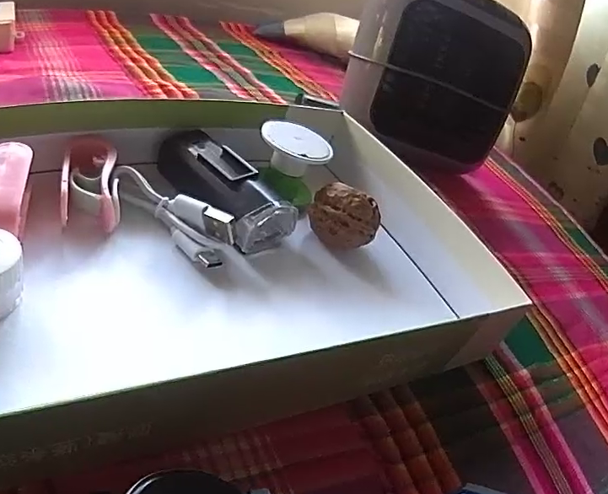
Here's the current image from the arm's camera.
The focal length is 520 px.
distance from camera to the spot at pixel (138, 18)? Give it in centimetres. 46.7 centimetres.
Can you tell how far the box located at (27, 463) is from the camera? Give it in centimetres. 9.8 centimetres.
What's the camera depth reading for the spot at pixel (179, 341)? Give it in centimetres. 16.1 centimetres.
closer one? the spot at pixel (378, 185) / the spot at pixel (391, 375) The spot at pixel (391, 375).
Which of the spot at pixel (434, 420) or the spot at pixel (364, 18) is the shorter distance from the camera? The spot at pixel (434, 420).
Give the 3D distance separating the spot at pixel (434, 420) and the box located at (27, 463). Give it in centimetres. 13.8 centimetres.
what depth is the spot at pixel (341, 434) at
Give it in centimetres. 15.8 centimetres.
